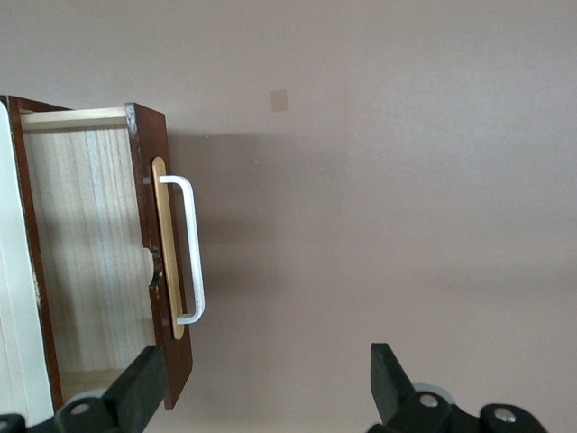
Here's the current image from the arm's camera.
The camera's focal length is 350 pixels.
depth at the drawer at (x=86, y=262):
0.426 metres
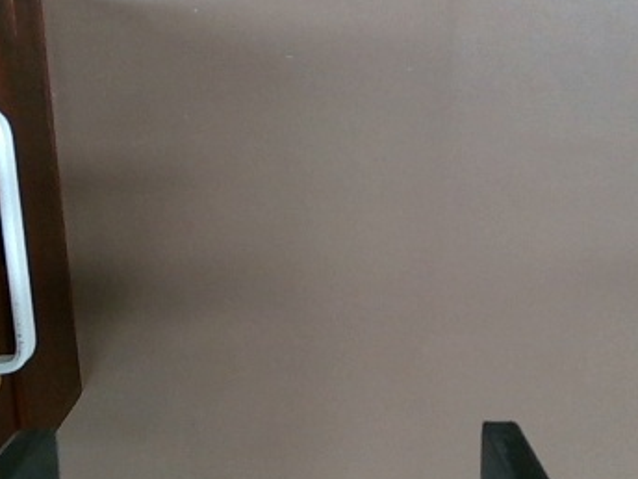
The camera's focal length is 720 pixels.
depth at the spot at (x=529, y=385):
0.646 metres
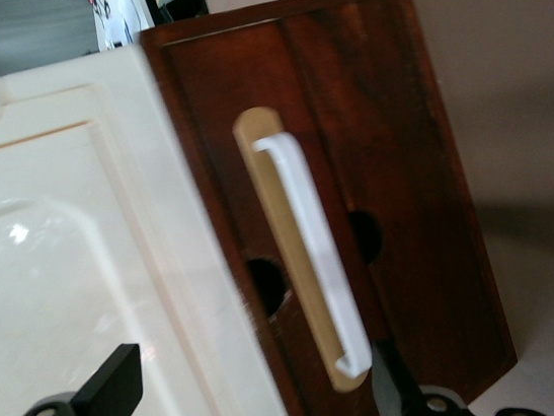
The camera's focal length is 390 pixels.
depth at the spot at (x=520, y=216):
0.287 metres
